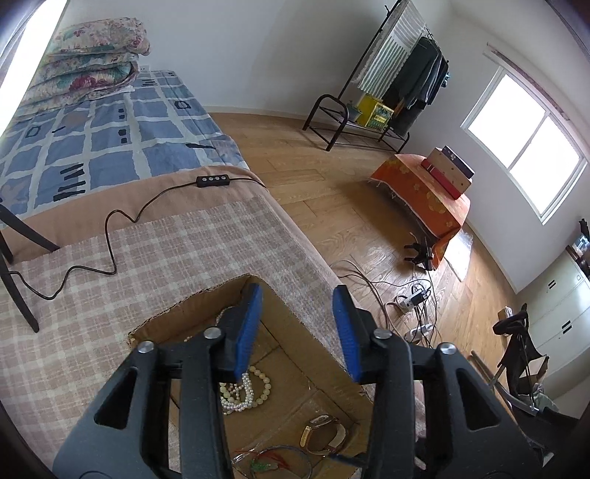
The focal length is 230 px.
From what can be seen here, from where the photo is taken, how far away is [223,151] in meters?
0.54

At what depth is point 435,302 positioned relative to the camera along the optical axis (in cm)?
102.7

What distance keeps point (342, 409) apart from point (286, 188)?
3.246 feet

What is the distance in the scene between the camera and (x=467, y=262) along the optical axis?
5.192 ft

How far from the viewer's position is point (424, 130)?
2.48 metres

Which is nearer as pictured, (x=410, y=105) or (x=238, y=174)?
(x=238, y=174)

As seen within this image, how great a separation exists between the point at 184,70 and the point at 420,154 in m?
2.89

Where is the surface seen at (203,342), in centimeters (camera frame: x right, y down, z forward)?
(-3.2, 3.9, 6.8)

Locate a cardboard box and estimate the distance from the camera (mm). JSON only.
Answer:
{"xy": [192, 306], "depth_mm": 216}

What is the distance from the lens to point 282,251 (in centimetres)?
38.1

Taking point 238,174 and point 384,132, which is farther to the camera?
point 384,132

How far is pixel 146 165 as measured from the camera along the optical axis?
1.307 ft

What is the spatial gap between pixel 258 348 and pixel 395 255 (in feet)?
3.44

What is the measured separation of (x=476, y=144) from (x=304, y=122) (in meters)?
2.29

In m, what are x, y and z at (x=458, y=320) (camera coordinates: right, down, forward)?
(0.960, 0.521, 1.020)

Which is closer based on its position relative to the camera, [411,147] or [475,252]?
[475,252]

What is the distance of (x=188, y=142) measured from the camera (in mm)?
509

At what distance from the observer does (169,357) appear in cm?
6.3

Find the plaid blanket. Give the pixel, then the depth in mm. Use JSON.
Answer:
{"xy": [155, 251], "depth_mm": 284}
